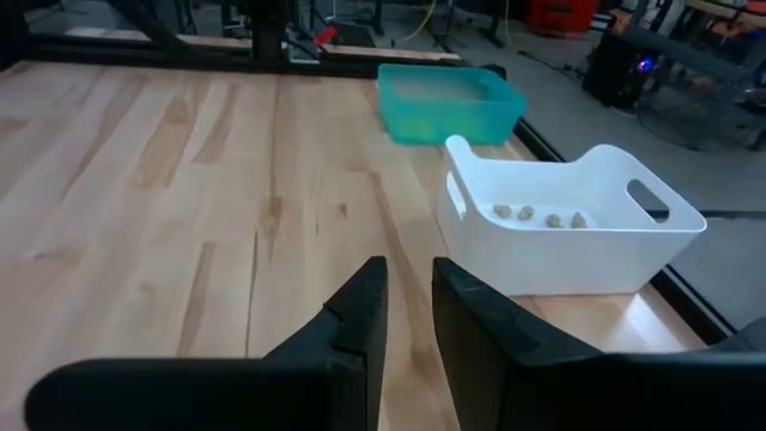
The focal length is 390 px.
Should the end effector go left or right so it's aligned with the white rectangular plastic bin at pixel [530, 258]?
Right.
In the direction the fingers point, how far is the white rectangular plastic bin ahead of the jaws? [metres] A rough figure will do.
0.17 meters.
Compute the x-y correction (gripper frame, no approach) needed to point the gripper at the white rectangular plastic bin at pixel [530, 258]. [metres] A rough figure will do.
Right: 0.10 meters and down: 0.08 meters.
